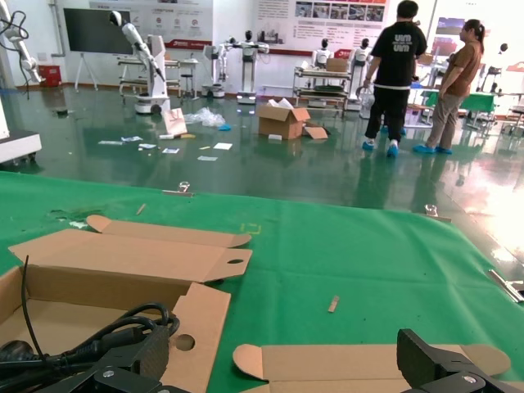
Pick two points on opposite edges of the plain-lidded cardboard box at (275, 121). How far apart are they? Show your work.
True size ≈ 57.7 cm
Edge pixels: (258, 120), (302, 124)
Apparent size = sqrt((302 - 258)^2 + (124 - 120)^2) = 44 px
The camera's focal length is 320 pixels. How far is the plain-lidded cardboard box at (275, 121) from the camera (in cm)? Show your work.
Distance from the camera = focal length * true size / apparent size = 320 * 57.7 / 44 = 419.6 cm
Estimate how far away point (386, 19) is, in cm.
526.6
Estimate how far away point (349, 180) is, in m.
3.08
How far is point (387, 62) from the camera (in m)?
3.22
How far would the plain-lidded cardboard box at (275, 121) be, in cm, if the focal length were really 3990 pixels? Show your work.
Distance from the camera = focal length * true size / apparent size = 3990 * 57.7 / 44 = 5232.3 cm
